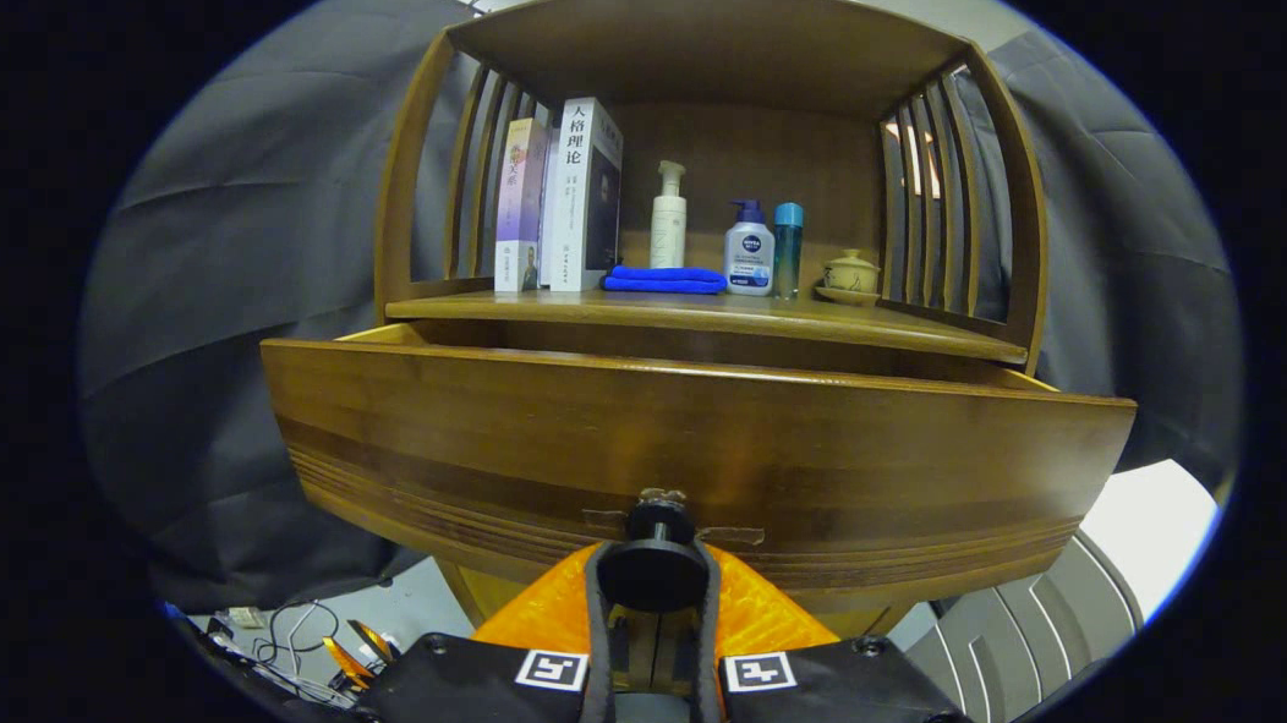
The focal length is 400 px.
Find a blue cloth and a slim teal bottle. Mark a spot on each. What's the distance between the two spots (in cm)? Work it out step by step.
Blue cloth: at (689, 280), depth ~ 41.6 cm
Slim teal bottle: at (787, 213), depth ~ 42.5 cm
Offset across the image ~ 16.4 cm
Depth offset = 42.5 - 41.6 = 0.9 cm
Total distance = sqrt(offset across the image**2 + depth offset**2) = sqrt(16.4**2 + 0.9**2) = 16.4 cm
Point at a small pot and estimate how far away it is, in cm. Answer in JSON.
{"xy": [847, 272], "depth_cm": 44.1}
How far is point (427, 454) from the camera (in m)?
0.151
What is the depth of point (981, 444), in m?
0.130
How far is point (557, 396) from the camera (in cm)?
13.7
